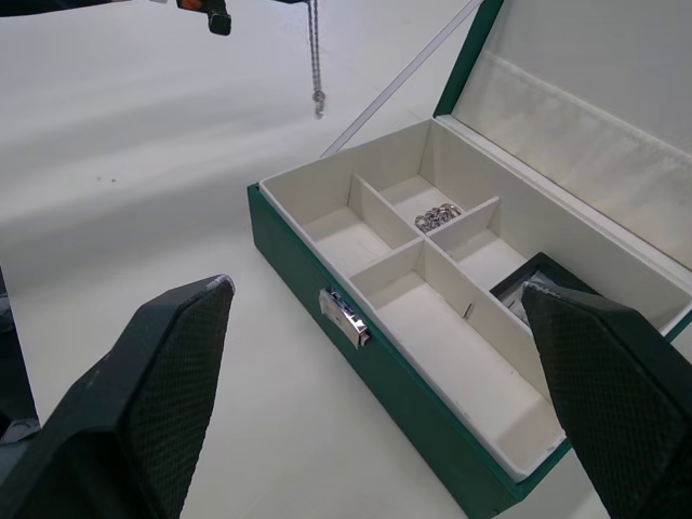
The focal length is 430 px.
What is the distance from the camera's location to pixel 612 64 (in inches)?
10.40

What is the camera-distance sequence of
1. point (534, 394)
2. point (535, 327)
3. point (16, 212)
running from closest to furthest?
point (535, 327)
point (534, 394)
point (16, 212)

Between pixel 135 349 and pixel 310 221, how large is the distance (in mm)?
262

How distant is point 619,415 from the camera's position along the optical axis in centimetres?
6.9

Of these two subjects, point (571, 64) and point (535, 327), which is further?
point (571, 64)

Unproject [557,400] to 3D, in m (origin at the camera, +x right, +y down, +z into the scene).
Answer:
(0.045, 0.030, 0.089)

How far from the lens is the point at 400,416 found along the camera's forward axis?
23.0 centimetres

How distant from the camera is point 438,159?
35.4 cm

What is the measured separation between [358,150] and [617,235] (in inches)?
7.26

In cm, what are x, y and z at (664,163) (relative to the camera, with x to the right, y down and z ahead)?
(19.6, -5.8, 25.7)

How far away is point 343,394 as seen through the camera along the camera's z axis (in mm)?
248

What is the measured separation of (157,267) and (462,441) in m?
0.228

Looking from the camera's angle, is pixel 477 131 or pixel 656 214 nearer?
pixel 656 214

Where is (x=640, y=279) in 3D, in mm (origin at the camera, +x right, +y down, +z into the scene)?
(185, 13, 263)

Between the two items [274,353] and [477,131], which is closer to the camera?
[274,353]

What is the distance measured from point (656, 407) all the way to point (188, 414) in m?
0.074

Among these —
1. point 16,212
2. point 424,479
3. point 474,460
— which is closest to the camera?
point 474,460

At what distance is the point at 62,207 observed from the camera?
12.94 inches

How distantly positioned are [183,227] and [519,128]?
26.6 cm

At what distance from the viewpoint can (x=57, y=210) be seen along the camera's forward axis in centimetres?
32.6

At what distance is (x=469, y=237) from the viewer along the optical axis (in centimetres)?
33.0

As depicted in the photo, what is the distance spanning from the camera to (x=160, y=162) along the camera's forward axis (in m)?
0.371
